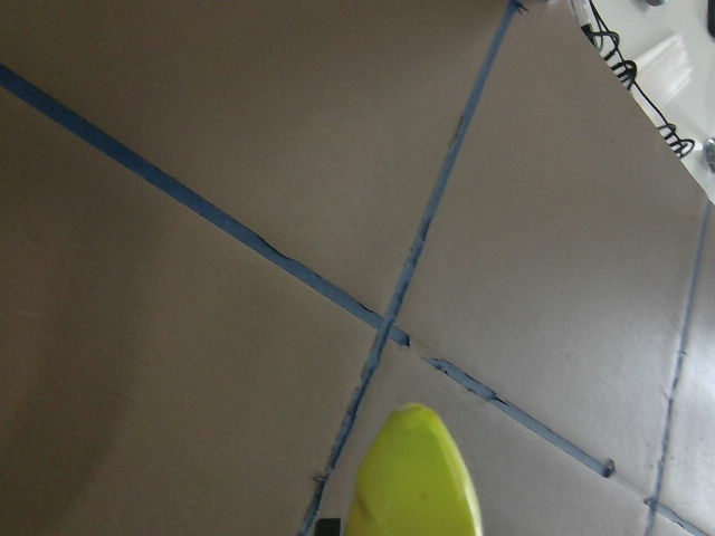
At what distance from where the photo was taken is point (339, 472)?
12.99 inches

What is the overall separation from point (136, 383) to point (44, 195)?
4.30 inches

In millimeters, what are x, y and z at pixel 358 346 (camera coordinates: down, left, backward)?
(51, 0, -346)

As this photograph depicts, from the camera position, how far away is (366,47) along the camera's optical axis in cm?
37.6

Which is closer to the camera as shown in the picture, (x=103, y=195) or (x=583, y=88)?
(x=103, y=195)

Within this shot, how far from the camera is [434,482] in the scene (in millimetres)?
123

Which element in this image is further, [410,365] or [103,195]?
[410,365]

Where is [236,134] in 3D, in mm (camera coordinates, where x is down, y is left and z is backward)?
(-85, 75, -322)

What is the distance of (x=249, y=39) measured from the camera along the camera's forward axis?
33.3 cm

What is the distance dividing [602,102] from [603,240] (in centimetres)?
13.9

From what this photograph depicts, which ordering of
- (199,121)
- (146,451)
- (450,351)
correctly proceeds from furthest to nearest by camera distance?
(450,351) > (199,121) > (146,451)

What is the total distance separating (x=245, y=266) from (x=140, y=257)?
2.33 inches

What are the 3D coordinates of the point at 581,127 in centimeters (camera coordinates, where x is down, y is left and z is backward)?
(-13.4, -20.9, -48.7)

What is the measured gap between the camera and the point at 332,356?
33.7 cm

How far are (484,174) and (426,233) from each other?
8.0cm

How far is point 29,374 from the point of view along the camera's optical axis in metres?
0.257

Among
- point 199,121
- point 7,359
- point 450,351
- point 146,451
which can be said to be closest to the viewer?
point 7,359

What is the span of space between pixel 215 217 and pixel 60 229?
0.081m

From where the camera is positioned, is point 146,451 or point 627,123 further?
point 627,123

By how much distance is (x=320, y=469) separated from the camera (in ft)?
1.063

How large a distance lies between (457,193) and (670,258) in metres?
0.282

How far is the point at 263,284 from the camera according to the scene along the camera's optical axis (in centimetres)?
32.0

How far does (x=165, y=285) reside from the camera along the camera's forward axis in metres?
0.292
